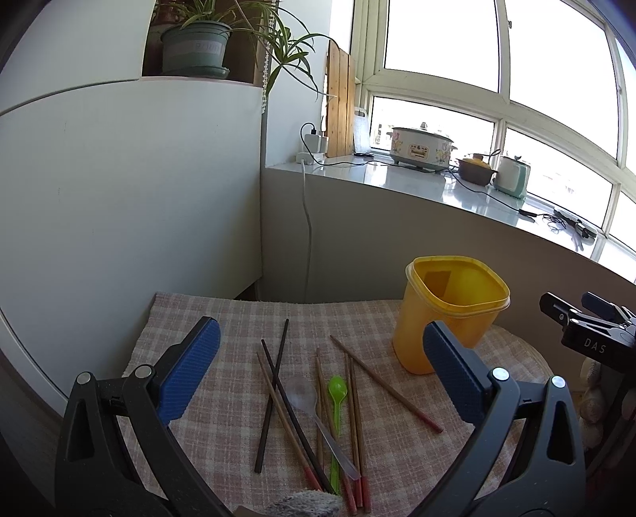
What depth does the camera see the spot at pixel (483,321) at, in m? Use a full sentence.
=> The distance from the camera to the spot at pixel (483,321) is 0.240 meters.
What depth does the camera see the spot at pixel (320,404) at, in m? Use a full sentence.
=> The distance from the camera to the spot at pixel (320,404) is 0.252 meters.
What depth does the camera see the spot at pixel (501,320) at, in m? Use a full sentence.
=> The distance from the camera to the spot at pixel (501,320) is 0.430 meters.
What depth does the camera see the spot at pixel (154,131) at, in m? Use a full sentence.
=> The distance from the camera to the spot at pixel (154,131) is 0.278 meters.
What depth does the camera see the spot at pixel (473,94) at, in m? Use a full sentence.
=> The distance from the camera to the spot at pixel (473,94) is 0.776 meters.
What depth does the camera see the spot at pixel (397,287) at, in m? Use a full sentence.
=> The distance from the camera to the spot at pixel (397,287) is 0.522 meters.
